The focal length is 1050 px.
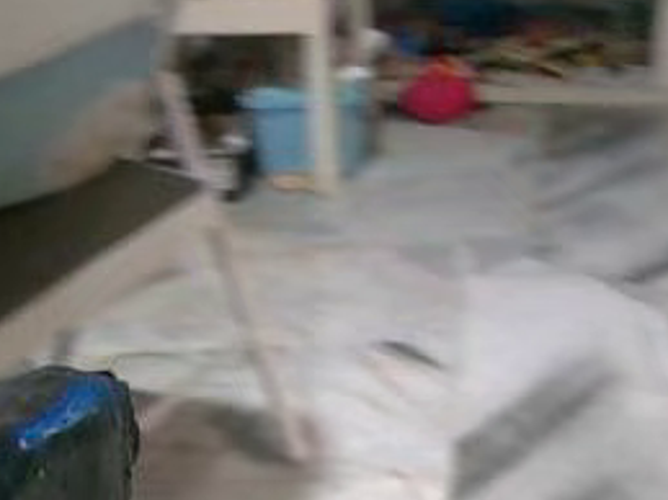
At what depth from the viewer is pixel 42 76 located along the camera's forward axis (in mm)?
967

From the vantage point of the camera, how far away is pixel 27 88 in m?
0.95

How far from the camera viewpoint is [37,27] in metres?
0.91

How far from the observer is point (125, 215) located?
42.11 inches

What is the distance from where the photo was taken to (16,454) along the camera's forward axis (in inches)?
2.97

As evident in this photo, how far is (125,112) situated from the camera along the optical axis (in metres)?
1.13

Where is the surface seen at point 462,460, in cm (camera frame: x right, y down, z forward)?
(16.3, 26.7, 129.2)

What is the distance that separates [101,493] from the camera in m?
0.09

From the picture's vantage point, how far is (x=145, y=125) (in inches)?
46.30

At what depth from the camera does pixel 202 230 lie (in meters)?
1.13
